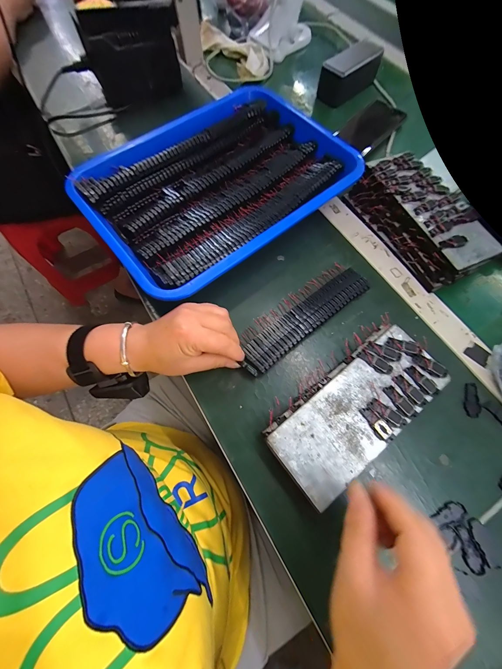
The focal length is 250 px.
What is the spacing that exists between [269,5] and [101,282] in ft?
3.378

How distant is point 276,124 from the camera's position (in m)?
0.420

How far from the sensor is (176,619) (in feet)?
0.606

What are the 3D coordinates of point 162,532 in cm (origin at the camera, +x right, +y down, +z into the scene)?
(-7.7, 17.2, 21.7)

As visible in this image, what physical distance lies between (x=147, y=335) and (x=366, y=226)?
1.121ft

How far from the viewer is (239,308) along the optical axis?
32.1 centimetres

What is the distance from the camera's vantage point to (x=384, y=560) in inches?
5.97

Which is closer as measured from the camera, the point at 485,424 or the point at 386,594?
the point at 386,594

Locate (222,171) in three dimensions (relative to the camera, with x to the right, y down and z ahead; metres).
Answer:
(-0.043, -0.241, 0.368)

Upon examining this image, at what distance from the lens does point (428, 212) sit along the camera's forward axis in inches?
12.69

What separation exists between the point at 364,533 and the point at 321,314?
21.1 cm

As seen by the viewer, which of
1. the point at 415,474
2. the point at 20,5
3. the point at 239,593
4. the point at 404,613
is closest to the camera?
the point at 404,613

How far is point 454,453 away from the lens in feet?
0.879

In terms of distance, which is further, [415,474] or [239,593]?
[239,593]

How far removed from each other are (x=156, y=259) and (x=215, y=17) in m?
0.795

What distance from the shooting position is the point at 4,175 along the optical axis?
74.0 centimetres

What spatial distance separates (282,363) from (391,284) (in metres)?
0.188

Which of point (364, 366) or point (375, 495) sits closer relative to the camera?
point (375, 495)

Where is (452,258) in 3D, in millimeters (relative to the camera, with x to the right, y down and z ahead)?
(244, -92, 301)

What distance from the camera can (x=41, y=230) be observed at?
90.5 centimetres

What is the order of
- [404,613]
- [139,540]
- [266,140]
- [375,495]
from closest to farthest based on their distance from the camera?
[404,613] < [375,495] < [139,540] < [266,140]

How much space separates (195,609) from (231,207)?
42.3cm

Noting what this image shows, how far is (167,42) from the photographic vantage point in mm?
425
